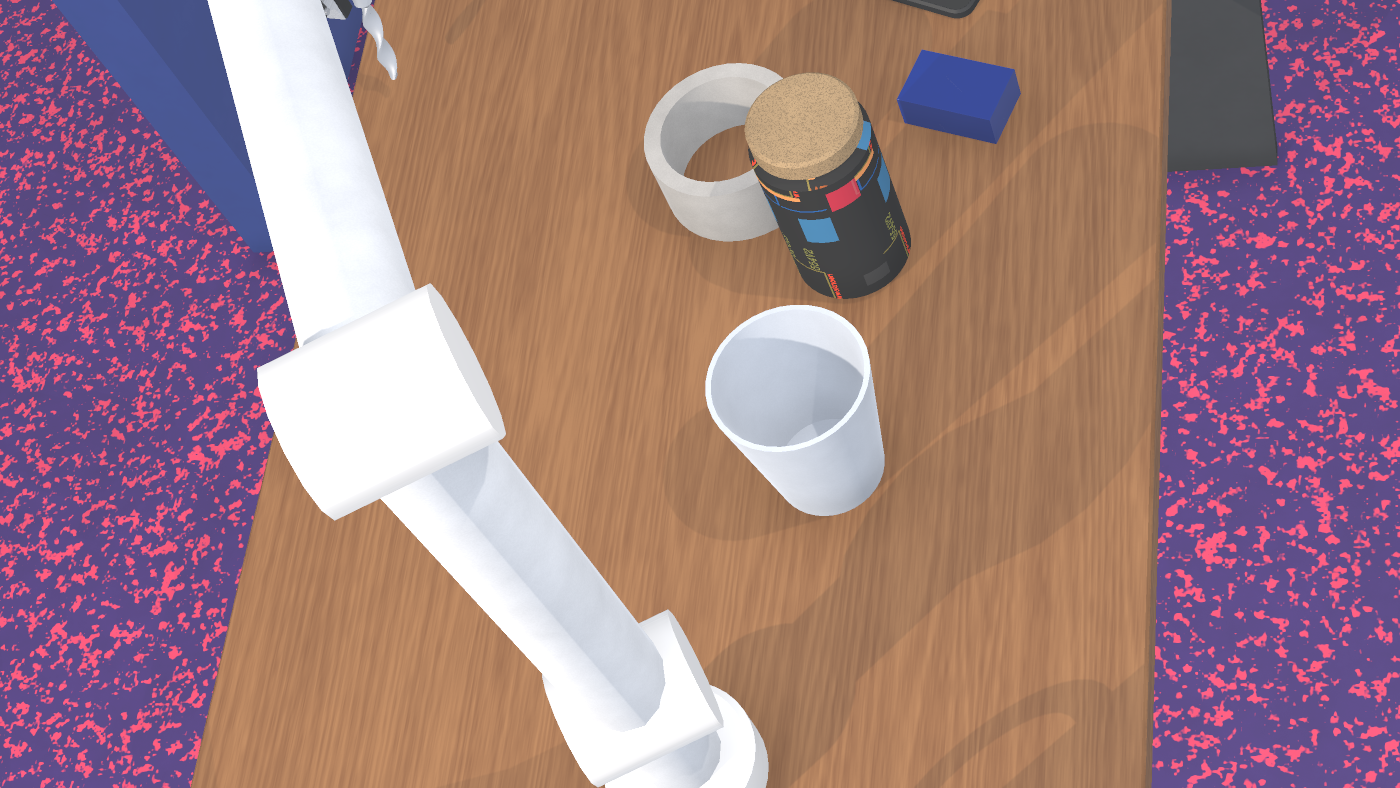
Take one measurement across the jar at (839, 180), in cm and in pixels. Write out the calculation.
Actual span ≈ 6.7 cm
Endpoints: (771, 208), (884, 163)
Span in the image = √((884 - 771)² + (208 - 163)²) = 122 px
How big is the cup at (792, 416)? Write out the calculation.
Actual span ≈ 11.7 cm
Endpoints: (776, 308), (808, 513)
Span in the image = √((808 - 776)² + (513 - 308)²) = 207 px
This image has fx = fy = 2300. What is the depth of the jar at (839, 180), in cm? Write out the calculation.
Depth = focal length × actual span / span in the image = 2300 × 6.7 / 122 = 126.3 cm
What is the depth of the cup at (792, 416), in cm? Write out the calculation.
Depth = focal length × actual span / span in the image = 2300 × 11.7 / 207 = 130.0 cm
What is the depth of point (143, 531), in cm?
251.7
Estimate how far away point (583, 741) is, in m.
1.094
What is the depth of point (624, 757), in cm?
110.2
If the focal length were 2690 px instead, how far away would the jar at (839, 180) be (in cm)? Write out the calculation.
Depth = focal length × actual span / span in the image = 2690 × 6.7 / 122 = 147.7 cm
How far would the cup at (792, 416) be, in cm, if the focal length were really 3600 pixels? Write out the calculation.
Depth = focal length × actual span / span in the image = 3600 × 11.7 / 207 = 203.5 cm
